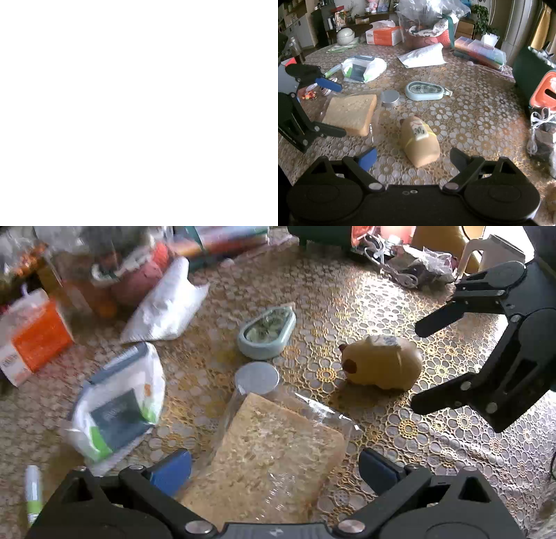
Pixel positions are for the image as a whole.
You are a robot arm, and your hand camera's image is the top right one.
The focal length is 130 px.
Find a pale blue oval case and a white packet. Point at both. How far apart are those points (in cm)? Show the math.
Pale blue oval case: at (424, 90), depth ≈ 26.2 cm
White packet: at (363, 68), depth ≈ 29.0 cm
Gap across the image ≈ 16.3 cm
Depth gap = 29.0 − 26.2 = 2.8 cm
Total distance = √(gap across the image² + depth gap²) = √(16.3² + 2.8²) = 16.5 cm
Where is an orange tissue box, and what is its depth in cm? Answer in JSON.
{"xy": [382, 35], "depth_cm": 41.2}
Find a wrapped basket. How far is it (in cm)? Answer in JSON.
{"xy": [429, 33], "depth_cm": 33.0}
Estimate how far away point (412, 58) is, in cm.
34.8
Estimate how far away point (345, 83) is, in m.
0.30
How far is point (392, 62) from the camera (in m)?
0.36
